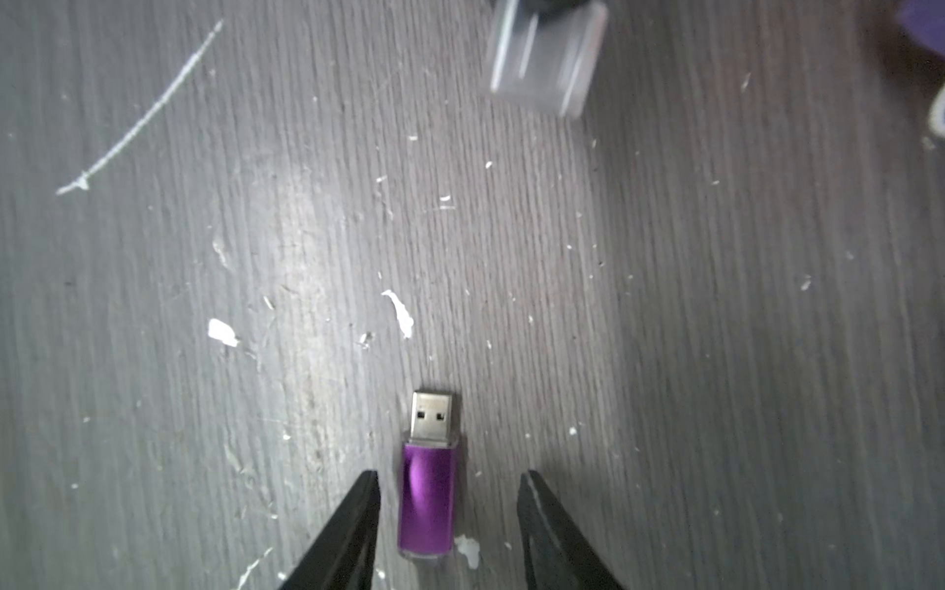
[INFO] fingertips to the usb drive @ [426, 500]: 12 millimeters
